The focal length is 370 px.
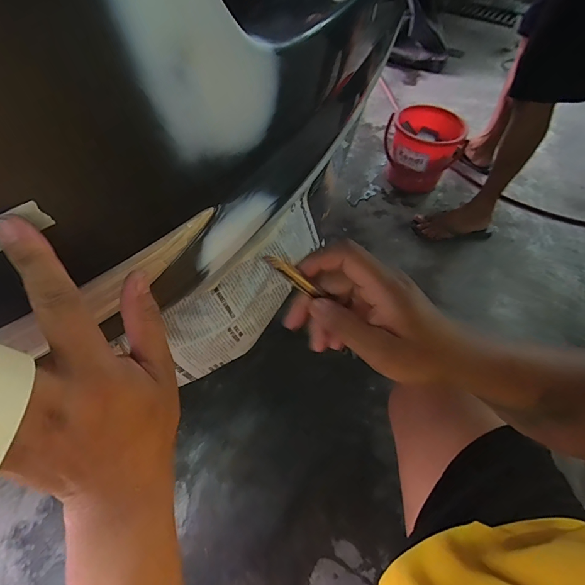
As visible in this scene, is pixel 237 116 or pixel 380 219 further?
pixel 380 219

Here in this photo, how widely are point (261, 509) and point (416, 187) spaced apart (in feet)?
3.735

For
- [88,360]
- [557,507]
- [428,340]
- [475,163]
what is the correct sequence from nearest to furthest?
1. [88,360]
2. [428,340]
3. [557,507]
4. [475,163]

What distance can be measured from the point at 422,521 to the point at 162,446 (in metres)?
0.466

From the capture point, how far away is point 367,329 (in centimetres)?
27.2

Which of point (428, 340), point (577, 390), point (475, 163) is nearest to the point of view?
point (428, 340)

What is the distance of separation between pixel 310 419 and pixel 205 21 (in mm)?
819

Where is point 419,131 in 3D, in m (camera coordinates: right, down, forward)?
(0.482, -0.611, 1.399)

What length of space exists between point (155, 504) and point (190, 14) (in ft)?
0.892

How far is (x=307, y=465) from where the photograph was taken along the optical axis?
825mm

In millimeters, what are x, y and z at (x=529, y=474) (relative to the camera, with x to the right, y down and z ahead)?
(319, 244, 493)

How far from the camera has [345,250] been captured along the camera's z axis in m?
0.258

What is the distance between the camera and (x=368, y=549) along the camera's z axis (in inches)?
28.67

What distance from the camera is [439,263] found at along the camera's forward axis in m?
1.152

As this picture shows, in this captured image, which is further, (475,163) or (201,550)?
(475,163)

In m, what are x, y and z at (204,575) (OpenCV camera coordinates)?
(-0.166, 0.536, 0.697)

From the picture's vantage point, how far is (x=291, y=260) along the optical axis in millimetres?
409

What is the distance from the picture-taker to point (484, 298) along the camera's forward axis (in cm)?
109.4

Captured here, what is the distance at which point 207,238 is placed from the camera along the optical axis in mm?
311

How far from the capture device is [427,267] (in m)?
1.152

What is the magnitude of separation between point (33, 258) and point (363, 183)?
1.454 metres

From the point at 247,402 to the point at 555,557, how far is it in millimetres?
673

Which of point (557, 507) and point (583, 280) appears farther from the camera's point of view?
point (583, 280)
